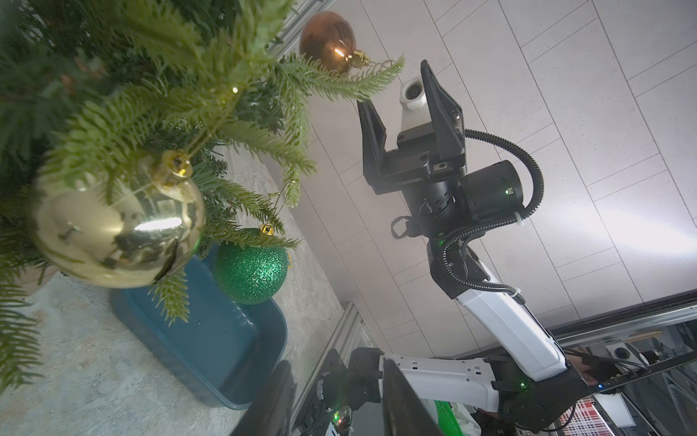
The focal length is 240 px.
How far into the scene is the glittery green bauble at 250,270, counting from the camera in cm? -> 18
How broad is the glittery green bauble at 250,270 in cm? -> 5
